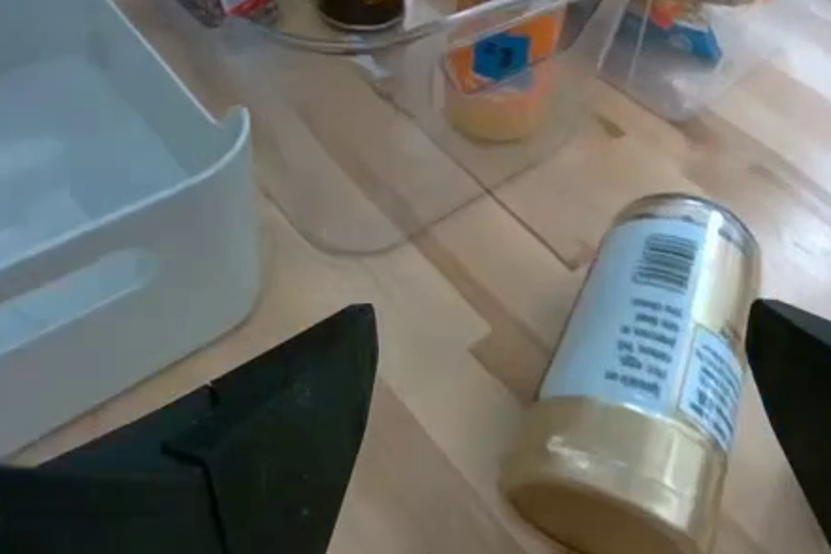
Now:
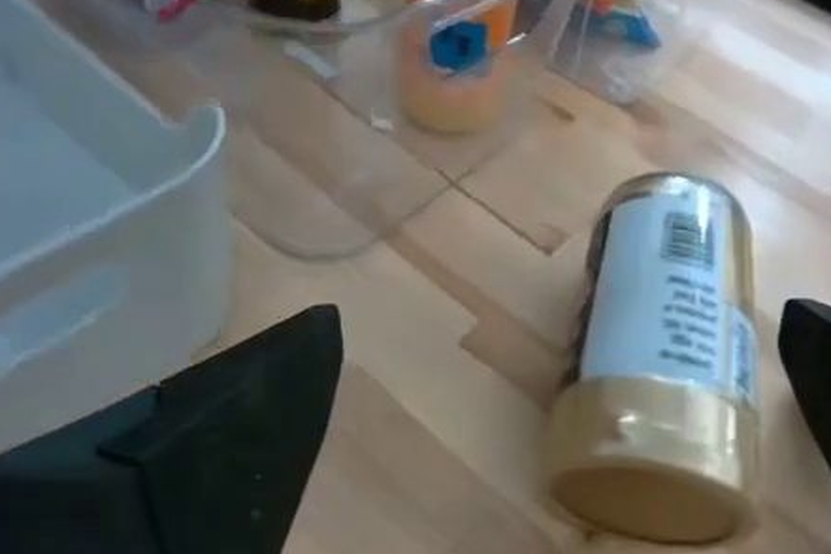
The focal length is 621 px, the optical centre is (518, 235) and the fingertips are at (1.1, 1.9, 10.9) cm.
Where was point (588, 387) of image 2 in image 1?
[543, 404]
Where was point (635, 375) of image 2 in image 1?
[580, 395]
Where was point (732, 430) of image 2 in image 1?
[673, 457]
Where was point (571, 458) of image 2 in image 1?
[523, 473]
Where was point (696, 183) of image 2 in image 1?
[708, 207]
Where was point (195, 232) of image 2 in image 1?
[223, 224]
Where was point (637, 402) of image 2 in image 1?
[576, 422]
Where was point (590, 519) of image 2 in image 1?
[560, 538]
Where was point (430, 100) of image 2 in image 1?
[471, 108]
